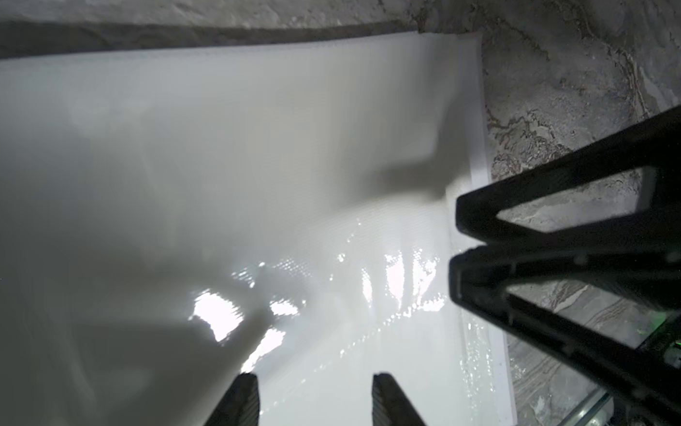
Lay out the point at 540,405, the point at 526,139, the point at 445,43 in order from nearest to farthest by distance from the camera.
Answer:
the point at 445,43 → the point at 526,139 → the point at 540,405

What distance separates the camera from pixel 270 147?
0.115 meters

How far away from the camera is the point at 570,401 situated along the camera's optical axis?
0.923 feet

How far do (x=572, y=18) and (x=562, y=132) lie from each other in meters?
0.072

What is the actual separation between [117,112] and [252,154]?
0.042 m

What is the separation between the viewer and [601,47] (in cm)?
25.7

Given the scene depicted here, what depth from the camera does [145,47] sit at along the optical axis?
10.2 cm

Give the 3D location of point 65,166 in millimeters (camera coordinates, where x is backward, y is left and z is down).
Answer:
(-90, 81, -13)

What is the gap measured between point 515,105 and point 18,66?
237 millimetres

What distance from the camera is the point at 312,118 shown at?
124 millimetres

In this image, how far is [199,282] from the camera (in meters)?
0.106

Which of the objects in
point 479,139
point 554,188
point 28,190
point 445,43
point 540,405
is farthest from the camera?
point 540,405

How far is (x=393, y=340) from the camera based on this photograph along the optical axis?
0.155 metres

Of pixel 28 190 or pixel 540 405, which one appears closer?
pixel 28 190

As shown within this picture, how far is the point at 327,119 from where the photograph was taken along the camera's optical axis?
0.127 metres

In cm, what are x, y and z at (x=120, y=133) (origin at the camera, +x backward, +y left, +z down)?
(-9.5, 6.8, -2.3)

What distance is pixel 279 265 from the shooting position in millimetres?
119

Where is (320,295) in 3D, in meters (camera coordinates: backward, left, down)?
(-0.132, 0.009, 0.031)

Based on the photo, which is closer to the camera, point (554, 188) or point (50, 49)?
point (50, 49)

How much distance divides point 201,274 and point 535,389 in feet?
0.859

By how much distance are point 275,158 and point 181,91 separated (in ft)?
0.121

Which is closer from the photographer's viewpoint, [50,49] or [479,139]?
[50,49]

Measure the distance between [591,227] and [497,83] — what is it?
0.140 m
